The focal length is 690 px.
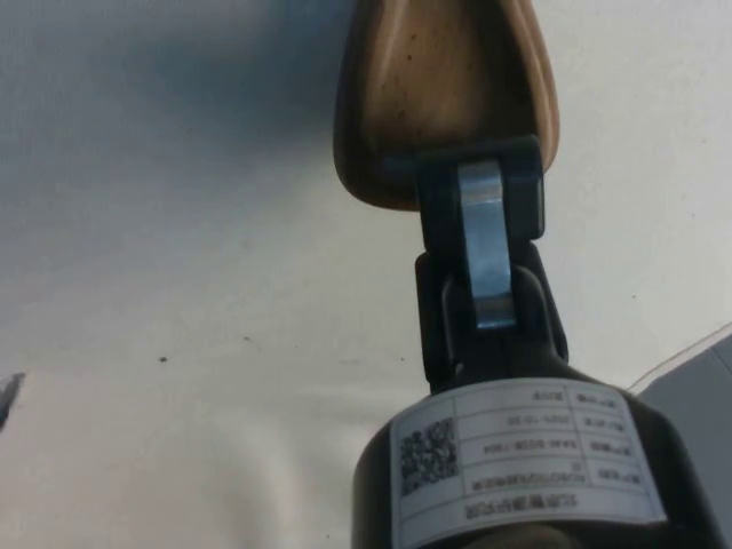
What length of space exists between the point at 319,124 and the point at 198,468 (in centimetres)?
25.9

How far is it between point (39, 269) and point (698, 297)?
0.398 meters

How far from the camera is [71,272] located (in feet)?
0.943

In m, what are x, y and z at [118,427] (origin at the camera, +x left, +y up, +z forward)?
(0.135, -0.076, 0.379)

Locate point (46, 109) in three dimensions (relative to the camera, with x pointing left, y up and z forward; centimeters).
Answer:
(10.6, 5.9, 23.1)

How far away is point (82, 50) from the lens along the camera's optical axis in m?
0.220

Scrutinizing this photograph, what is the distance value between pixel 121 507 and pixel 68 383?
0.141 metres

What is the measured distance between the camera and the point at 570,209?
35.7 cm

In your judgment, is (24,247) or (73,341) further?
(73,341)

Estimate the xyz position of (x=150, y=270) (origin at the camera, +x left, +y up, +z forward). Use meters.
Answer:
(0.093, 0.007, 0.299)

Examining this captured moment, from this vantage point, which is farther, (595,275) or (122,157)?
(595,275)

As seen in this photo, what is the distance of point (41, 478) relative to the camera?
0.395 meters

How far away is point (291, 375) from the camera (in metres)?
0.391

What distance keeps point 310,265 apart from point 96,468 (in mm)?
188

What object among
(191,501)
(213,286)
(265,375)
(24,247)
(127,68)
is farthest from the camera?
(191,501)

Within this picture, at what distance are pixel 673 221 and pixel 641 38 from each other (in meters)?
0.137

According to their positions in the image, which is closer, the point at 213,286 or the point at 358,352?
the point at 213,286

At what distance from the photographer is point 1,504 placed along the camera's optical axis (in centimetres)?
40.3

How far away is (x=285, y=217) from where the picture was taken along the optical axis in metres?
0.299

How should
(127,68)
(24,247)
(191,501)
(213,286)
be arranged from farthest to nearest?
(191,501) → (213,286) → (24,247) → (127,68)

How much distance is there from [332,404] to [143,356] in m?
0.129

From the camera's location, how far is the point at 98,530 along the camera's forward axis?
0.460 meters

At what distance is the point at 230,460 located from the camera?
44.1cm
